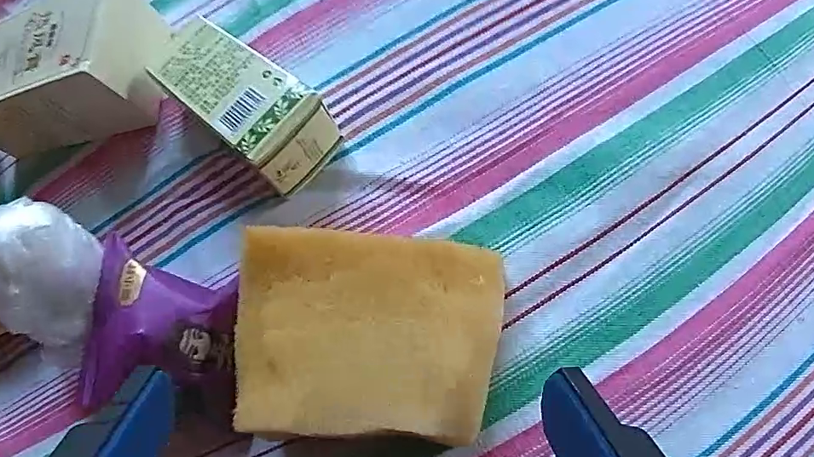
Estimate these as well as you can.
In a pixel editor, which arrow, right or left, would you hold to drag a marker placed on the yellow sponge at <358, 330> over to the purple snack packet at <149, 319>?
left
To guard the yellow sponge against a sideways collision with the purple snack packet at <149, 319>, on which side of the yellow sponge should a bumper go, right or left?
left
